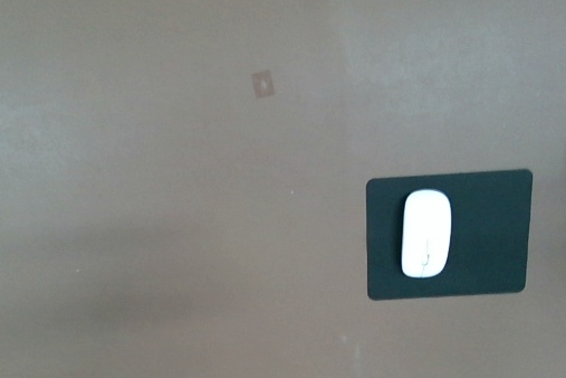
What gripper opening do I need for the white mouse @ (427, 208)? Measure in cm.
5.9 cm
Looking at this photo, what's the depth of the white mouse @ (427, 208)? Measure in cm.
53.5 cm
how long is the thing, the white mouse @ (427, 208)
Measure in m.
0.115 m
